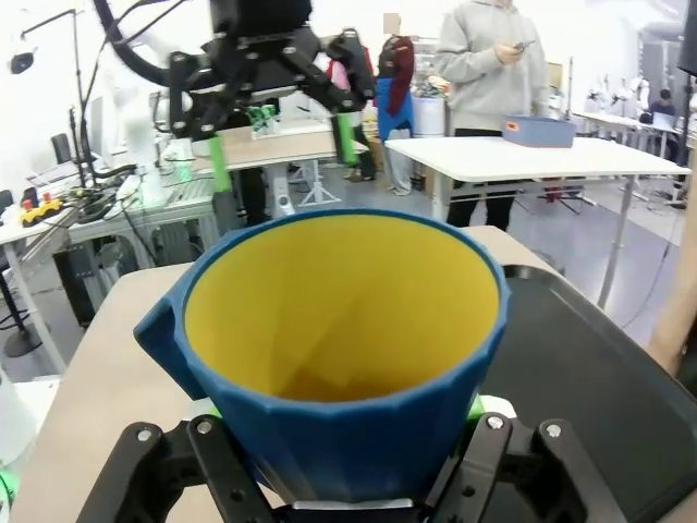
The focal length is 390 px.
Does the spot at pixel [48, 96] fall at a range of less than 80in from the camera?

No.

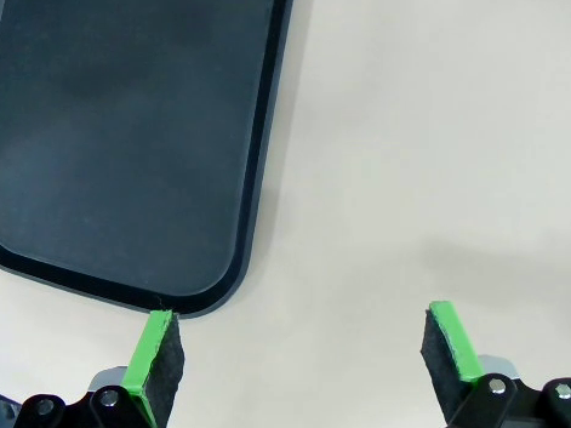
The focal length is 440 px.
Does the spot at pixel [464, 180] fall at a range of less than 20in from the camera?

Yes.

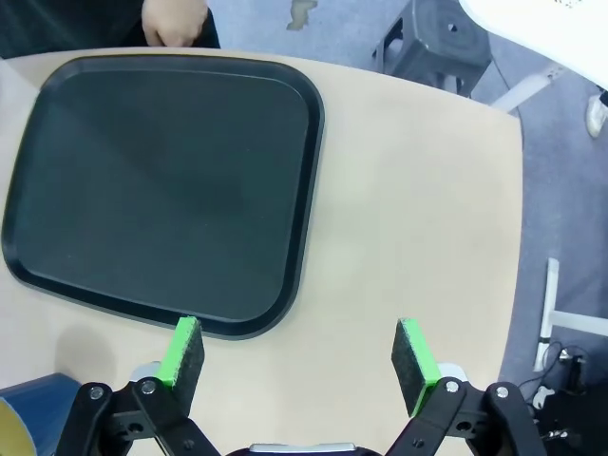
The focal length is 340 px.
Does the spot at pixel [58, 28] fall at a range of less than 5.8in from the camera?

No.

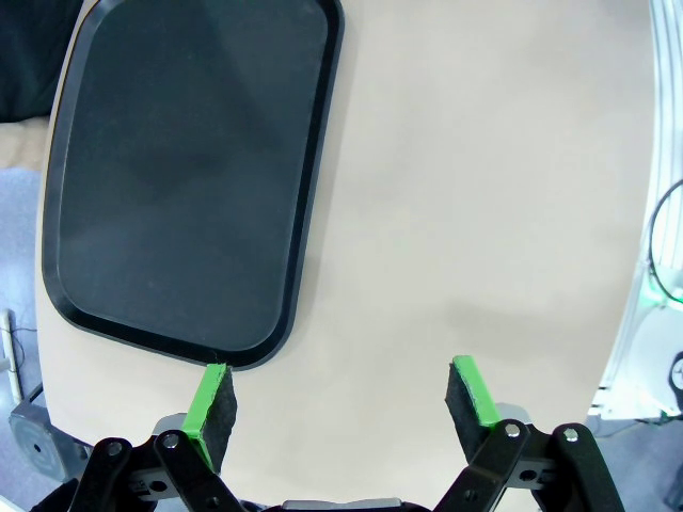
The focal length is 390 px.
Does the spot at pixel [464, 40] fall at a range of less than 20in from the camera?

Yes.

